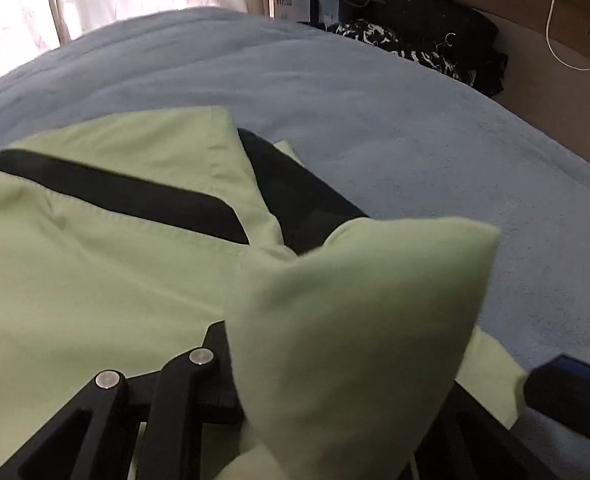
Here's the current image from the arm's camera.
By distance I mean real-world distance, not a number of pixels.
Q: Kindly provide the distance between point <409, 26> and point <390, 96>. Reply in plain English.
A: I'd say 27.9 inches.
Q: Kindly provide the distance between point <231, 20> and point <86, 102>. Reply in plain English.
A: I'd say 18.5 inches.
Q: Kindly provide the distance between point <218, 361> and point <425, 16>. Reply in plain English.
A: I'd say 42.1 inches.
Q: I'd like the distance from the camera to point <231, 20>. Reply in plain English.
A: About 24.7 inches.
Q: Would you say point <390, 96> is behind point <218, 361>, depth-wise, from the camera's view?
A: Yes
